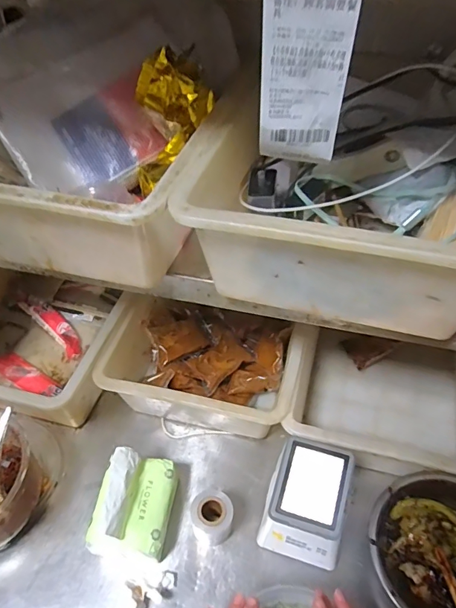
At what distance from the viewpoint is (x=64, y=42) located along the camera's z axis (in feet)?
1.73

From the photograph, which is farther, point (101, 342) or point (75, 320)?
point (75, 320)

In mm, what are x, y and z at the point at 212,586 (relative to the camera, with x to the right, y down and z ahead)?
(-20, 351, 506)

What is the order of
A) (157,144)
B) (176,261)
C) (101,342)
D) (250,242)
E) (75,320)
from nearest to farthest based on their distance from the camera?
(250,242) < (176,261) < (157,144) < (101,342) < (75,320)

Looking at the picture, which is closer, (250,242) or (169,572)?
(250,242)

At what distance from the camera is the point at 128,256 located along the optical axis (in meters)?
0.41

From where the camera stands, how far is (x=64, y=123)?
0.51m

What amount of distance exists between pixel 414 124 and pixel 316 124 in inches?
6.74

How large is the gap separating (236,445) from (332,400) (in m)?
0.17

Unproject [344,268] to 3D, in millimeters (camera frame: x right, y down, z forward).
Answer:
(93, -27, 350)

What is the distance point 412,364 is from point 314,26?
0.58 metres

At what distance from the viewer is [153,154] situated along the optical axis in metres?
0.52

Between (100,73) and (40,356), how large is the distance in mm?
459

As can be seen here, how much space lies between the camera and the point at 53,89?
0.51 metres

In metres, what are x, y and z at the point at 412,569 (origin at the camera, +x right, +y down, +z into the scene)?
(0.231, 0.333, 0.516)

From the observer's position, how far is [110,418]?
672mm

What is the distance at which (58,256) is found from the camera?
1.512ft

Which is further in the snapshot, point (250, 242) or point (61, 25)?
point (61, 25)

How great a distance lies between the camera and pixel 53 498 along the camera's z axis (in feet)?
1.92

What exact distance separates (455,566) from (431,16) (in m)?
0.63

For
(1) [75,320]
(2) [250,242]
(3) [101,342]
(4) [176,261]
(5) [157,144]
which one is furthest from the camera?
(1) [75,320]

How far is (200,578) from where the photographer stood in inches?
20.13

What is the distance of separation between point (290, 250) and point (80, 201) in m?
0.17
